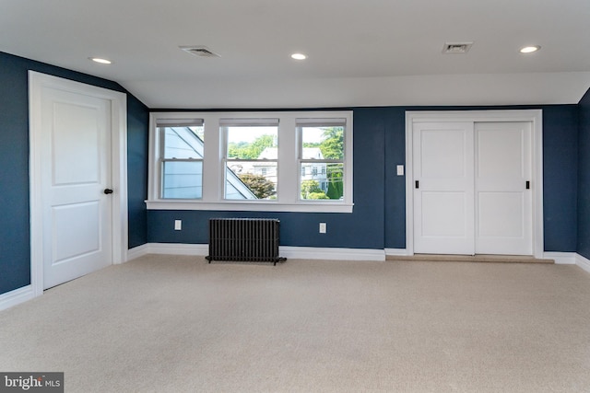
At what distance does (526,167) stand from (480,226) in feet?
3.04

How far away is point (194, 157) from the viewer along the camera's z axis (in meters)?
5.41

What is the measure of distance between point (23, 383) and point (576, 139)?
5.78 m

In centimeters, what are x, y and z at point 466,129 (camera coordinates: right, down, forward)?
(215, -84, 499)

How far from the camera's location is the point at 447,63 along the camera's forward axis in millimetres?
3705

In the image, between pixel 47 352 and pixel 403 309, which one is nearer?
pixel 47 352

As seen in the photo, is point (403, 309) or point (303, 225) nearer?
point (403, 309)

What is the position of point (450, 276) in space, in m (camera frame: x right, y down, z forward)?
(1.66, 0.85, 4.25)

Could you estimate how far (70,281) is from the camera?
13.4 ft

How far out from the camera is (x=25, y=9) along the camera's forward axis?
247 centimetres

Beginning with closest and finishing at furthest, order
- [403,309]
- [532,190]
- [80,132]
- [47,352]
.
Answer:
1. [47,352]
2. [403,309]
3. [80,132]
4. [532,190]

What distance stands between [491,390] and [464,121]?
12.1 feet

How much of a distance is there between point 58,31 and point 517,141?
4967 millimetres

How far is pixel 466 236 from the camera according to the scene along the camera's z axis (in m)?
5.05

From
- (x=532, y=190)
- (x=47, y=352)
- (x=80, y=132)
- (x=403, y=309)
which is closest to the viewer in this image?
(x=47, y=352)

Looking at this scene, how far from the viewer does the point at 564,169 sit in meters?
4.83

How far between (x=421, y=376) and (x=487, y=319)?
1.12m

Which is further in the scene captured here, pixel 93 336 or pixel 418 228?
pixel 418 228

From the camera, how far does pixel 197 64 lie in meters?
3.84

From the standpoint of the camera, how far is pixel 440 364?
230 centimetres

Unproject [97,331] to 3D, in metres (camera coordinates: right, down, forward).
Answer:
(-1.38, 0.94, 2.77)

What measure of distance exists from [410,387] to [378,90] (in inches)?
135

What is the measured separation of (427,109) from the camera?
16.4 ft
